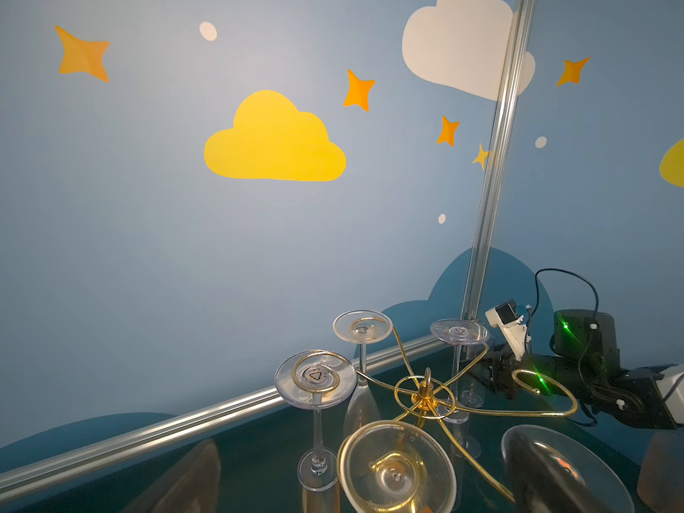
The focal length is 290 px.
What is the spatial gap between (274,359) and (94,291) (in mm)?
320

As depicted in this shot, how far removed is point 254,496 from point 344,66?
702 mm

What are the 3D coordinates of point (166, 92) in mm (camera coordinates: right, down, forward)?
(-237, -206, 426)

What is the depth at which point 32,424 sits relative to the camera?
44.5 cm

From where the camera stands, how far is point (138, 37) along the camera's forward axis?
40.1cm

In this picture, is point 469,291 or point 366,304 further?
point 469,291

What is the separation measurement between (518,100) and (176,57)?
71.0 cm

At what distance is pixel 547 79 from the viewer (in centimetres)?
63.9

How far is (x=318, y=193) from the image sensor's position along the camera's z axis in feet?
1.84

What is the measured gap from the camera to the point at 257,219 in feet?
1.72

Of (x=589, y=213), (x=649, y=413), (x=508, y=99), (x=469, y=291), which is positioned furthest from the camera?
(x=469, y=291)

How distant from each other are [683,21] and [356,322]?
0.71 m

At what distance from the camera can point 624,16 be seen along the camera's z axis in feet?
1.73

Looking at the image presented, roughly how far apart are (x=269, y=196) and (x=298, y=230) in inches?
3.10

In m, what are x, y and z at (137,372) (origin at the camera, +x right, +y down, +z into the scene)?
(-0.344, 0.185, 0.498)

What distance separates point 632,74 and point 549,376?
542mm

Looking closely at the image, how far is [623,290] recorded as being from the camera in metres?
0.55

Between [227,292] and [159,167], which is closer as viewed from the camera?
[159,167]

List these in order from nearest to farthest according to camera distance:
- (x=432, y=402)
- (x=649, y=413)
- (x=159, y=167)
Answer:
(x=432, y=402)
(x=649, y=413)
(x=159, y=167)

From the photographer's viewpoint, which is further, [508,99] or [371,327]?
[508,99]

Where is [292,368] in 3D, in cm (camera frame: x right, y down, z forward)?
(-4.3, 9.4, 25.2)

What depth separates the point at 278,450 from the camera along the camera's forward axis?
1.806ft

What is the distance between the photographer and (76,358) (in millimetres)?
452
